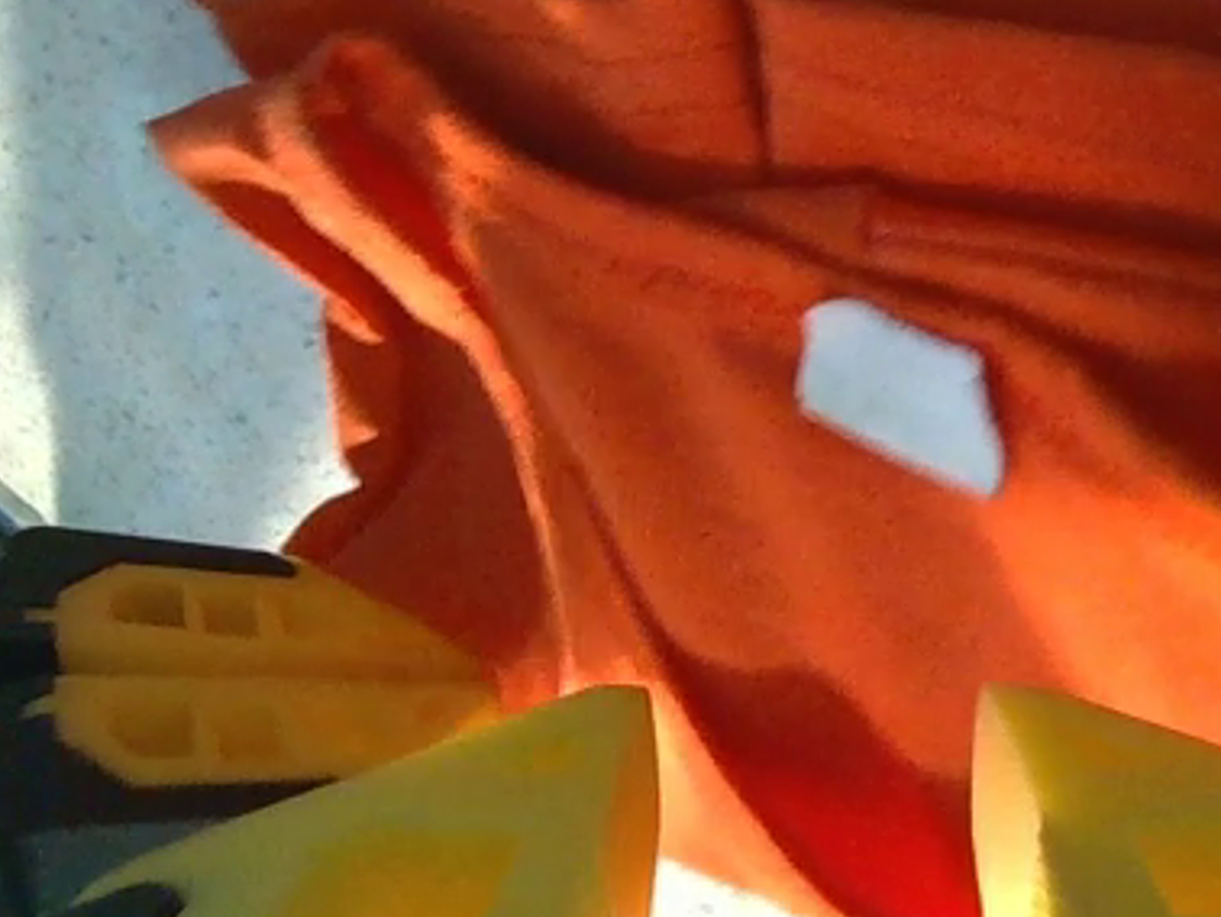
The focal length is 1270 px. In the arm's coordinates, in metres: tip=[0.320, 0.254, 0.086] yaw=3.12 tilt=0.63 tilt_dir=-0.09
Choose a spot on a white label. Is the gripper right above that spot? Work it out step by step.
White label: at (896, 392)
Spot straight below the gripper: (1058, 495)
Error right in the image: about -0.020 m
Error up in the image: about 0.006 m
Image right, in the arm's axes = (cos(yaw), sin(yaw)) = (cos(3.12), sin(3.12)) = (-1.000, 0.022)
Image up, in the arm's axes = (-sin(yaw), cos(yaw)) = (-0.022, -1.000)
Move = error right * image right + error up * image up = -0.020 * (-1.000, 0.022) + 0.006 * (-0.022, -1.000) = (0.020, -0.006) m
Goal = tip + move = (0.320, 0.254) + (0.020, -0.006) = (0.340, 0.248) m
Length of the move = sqrt(0.020^2 + (-0.006)^2) = 0.021 m
Lined up (within 0.02 m)? 0.021 >= 0.02, so no
